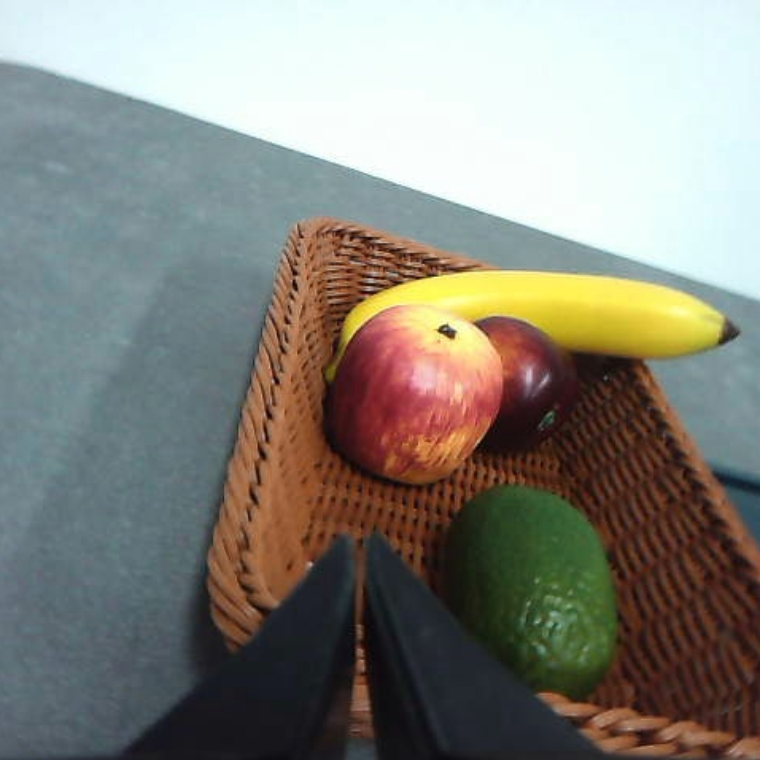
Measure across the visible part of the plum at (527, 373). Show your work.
True size ≈ 5.6 cm
Edges: (525, 323), (531, 439)
Size in pixels = √((531 − 525)² + (439 − 323)²) = 116 px
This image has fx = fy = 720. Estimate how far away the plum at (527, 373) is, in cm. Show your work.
Depth = focal length × true size ÷ size in pixels = 720 × 5.6 ÷ 116 = 34.8 cm
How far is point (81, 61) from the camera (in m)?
0.639
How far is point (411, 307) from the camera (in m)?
0.305
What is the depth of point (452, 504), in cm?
32.0
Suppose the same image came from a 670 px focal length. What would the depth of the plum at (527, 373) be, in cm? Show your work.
Depth = focal length × true size ÷ size in pixels = 670 × 5.6 ÷ 116 = 32.3 cm
